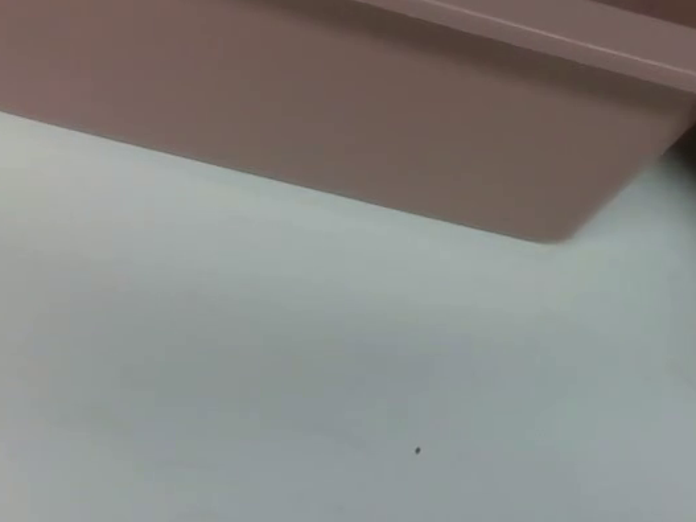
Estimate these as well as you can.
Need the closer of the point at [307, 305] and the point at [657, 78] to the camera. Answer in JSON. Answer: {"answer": "point at [657, 78]"}
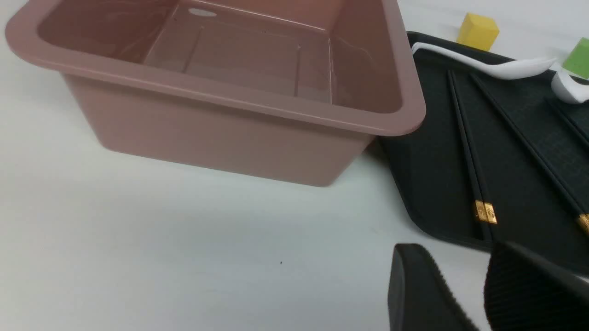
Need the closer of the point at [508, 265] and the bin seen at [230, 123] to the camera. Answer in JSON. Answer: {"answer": "point at [508, 265]"}
